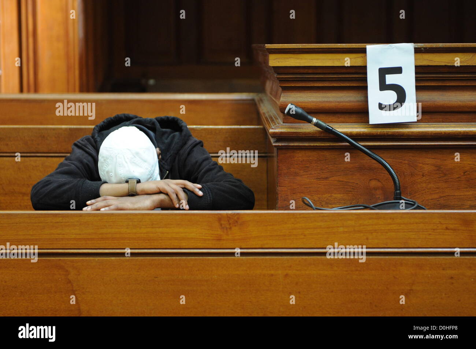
The gooseneck microphone at (359, 147) to the white knit cap at (128, 157), how far (metres)? Return JSON.
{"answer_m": 0.64}
what depth is the white knit cap at (128, 157) at
[metres] Return JSON.
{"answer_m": 2.07}
the depth at the white paper sign at (390, 82) (metres)? Return JSON.
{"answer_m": 2.03}
How much is the distance from the white paper sign at (390, 82) to the black hooded jacket at (171, 167) (metres)? Return JSON.
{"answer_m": 0.73}
Looking at this photo, is the point at (27, 149) or the point at (351, 151) farther from where the picture was taken? Return JSON.
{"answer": "point at (27, 149)"}
Distance from camera to the black hooded jacket at (171, 167): does it exceed 4 meters? Return JSON.
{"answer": false}
